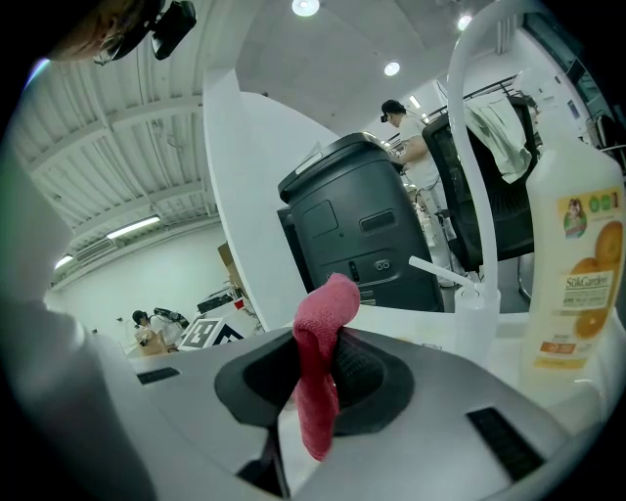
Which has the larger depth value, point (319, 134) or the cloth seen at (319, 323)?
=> point (319, 134)
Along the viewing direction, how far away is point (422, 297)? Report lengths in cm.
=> 48.4 centimeters
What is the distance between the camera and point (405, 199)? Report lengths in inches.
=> 19.2 inches
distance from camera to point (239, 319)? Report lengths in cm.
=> 80.8 centimeters
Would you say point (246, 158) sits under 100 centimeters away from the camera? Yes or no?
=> yes
